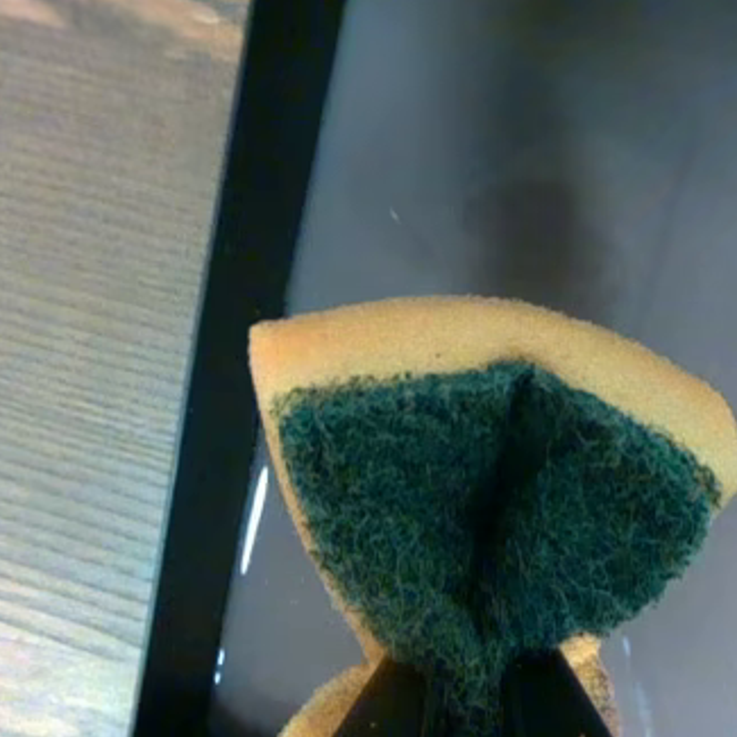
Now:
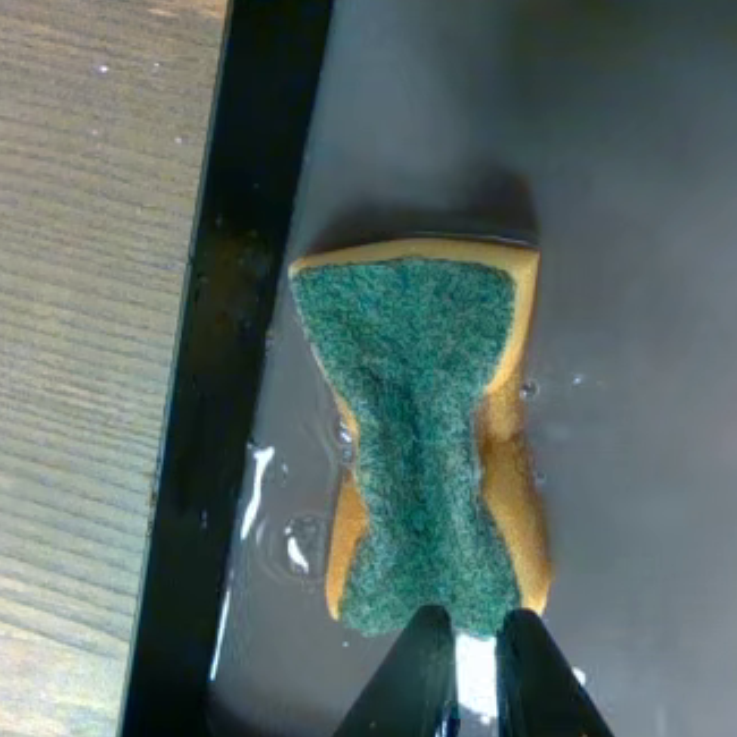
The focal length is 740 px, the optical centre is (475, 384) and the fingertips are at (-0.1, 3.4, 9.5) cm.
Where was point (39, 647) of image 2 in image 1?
[51, 651]
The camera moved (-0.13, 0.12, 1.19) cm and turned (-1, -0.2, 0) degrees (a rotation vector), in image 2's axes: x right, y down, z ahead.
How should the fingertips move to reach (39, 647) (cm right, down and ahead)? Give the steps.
Match in image 1: (51, 651)
Lens distortion: small
With the camera's turn undone = (51, 651) rotated by (1, 0.2, 0) degrees = (57, 636)
Disparity in x = 57 - 39 = 18 px
Pixels from centre = 57 - 475 = -418 px
Depth = (focal length * move right - pixels from centre * move ahead) / disparity = (740 * (-0.13) - (-418) * 1.19) / 18 = (-96.2 - (-497.42)) / 18 = 401.22 / 18 = 22.3 cm
Right of the camera ~ -13.3 cm
Down from the camera ~ 8.0 cm
From the fingertips = (right, down, depth) - fingertips = (-13.3, 8.0, 22.3) - (-0.1, 3.4, 9.5) = (-13.2, 4.6, 12.8) cm
Between the fingers? no
